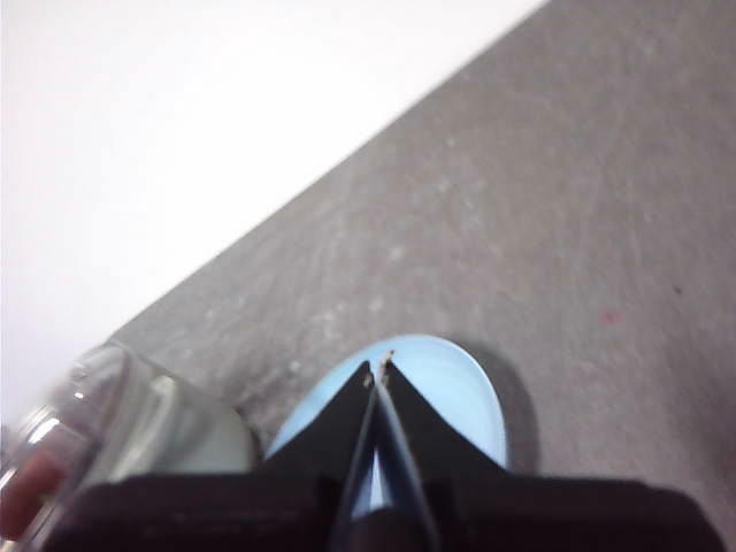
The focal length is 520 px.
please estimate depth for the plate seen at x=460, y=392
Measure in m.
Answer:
Looks like 0.325m.
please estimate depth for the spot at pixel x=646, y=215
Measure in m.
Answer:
Looks like 0.325m.
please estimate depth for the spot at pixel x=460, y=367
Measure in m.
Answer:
Looks like 0.325m.
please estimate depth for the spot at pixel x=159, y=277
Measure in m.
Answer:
Looks like 0.978m.
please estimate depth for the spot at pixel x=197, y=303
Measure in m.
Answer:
Looks like 0.814m.
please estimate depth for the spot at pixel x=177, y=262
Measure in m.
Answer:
Looks like 0.955m.
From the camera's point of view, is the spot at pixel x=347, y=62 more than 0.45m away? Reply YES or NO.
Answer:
YES
